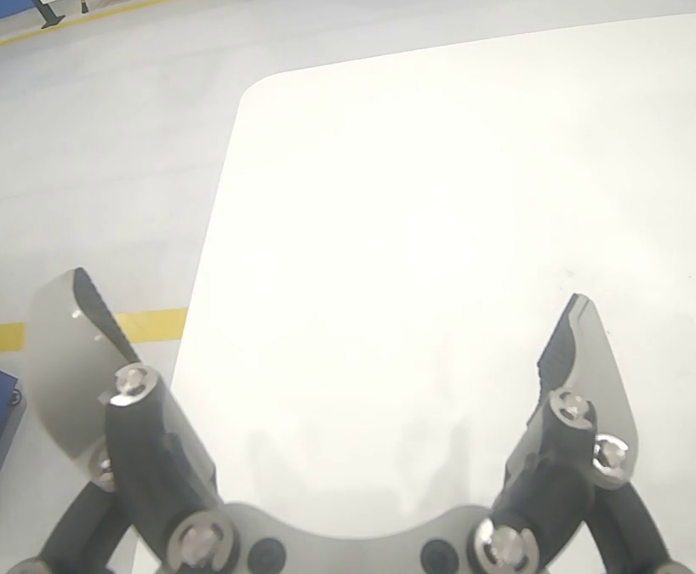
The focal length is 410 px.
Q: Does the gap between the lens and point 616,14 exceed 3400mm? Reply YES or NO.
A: NO
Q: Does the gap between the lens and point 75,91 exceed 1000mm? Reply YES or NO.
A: YES
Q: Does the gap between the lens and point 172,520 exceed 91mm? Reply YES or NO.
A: NO
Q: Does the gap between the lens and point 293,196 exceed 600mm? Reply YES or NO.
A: NO
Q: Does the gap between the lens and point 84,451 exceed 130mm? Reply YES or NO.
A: NO
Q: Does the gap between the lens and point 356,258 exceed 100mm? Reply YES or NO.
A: YES
